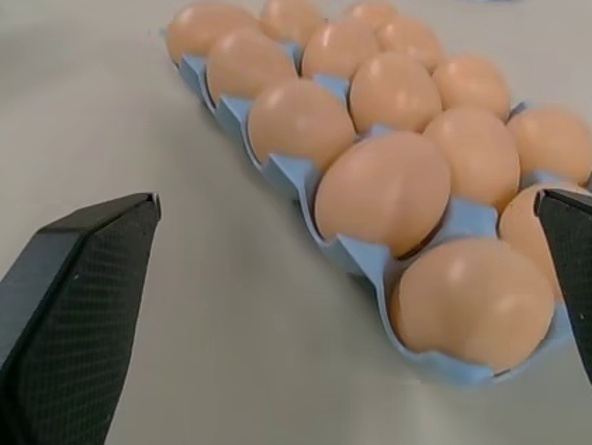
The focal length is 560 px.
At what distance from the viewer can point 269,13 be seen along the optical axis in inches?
11.71

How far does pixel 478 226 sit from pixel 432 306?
0.140 ft

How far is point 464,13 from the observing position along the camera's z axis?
48.3 cm

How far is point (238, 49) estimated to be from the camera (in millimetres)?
244

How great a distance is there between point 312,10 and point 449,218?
0.164 meters

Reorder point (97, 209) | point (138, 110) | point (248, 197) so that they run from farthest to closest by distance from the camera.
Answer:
point (138, 110) → point (248, 197) → point (97, 209)

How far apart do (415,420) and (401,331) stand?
2.5cm

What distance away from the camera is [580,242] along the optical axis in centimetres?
8.8

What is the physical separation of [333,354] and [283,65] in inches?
5.31

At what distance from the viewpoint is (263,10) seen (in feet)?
0.989

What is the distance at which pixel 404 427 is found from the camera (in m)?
0.160

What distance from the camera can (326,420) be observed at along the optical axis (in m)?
0.159

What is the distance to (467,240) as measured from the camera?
176 millimetres

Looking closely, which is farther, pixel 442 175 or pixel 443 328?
pixel 442 175

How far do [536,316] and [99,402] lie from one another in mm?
122

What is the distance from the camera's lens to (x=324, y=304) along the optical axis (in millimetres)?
195

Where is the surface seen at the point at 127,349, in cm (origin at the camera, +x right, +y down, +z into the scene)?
(-2.6, 1.9, 8.8)

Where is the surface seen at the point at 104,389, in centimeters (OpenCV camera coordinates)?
(-2.6, 2.2, 7.8)

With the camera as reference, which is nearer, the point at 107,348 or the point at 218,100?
the point at 107,348

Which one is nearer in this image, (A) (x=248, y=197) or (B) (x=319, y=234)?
(B) (x=319, y=234)

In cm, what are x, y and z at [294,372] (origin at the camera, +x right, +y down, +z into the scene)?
(0.0, 4.5, 17.0)

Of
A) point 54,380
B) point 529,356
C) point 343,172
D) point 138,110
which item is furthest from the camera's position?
point 138,110

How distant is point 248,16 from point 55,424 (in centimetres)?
26.8
